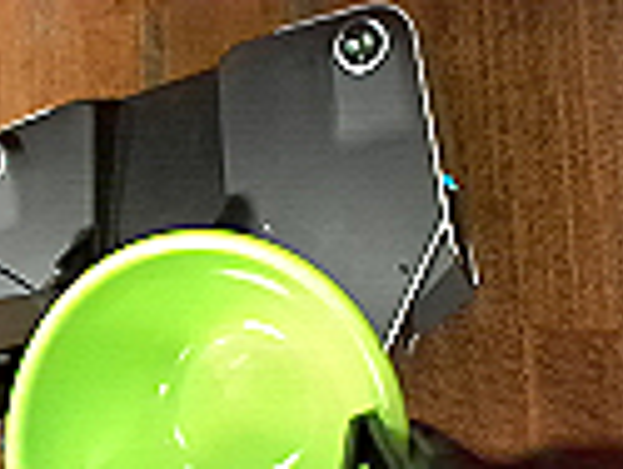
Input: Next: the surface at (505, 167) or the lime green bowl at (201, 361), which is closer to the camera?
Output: The lime green bowl at (201, 361) is nearer the lens.
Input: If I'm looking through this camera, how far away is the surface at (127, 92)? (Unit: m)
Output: Somewhere near 0.915 m.
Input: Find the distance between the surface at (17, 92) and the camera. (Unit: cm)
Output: Roughly 101.5 cm.
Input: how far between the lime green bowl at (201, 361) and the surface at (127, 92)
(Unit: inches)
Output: Best guess: 34.6 in.
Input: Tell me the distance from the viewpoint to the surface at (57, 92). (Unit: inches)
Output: I'd estimate 38.4 in.
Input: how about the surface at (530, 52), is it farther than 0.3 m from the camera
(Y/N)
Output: Y
